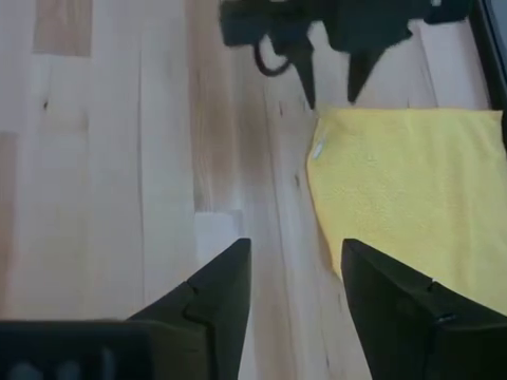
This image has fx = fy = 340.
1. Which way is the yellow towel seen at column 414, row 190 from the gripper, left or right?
Right for the yellow towel seen at column 414, row 190.
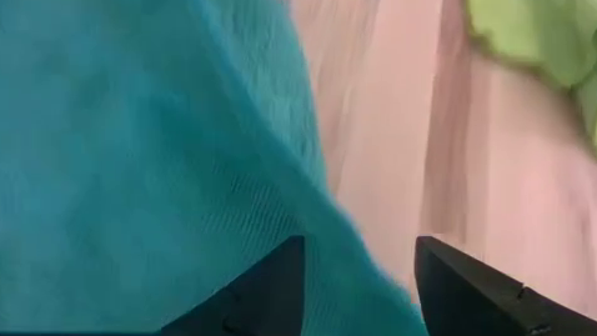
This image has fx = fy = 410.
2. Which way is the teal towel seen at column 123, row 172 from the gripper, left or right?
Left for the teal towel seen at column 123, row 172.
